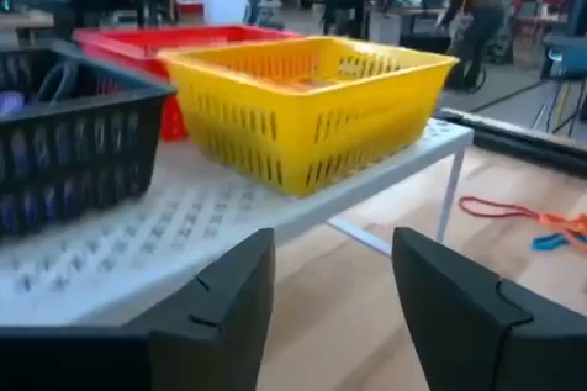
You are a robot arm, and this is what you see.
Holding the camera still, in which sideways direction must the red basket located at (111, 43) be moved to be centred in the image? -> right
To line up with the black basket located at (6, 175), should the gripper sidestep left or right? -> left
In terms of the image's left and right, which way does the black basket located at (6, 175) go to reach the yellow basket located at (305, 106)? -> right
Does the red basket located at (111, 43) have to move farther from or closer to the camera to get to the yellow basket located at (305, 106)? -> closer
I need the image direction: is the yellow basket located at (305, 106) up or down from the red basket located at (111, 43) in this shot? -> down
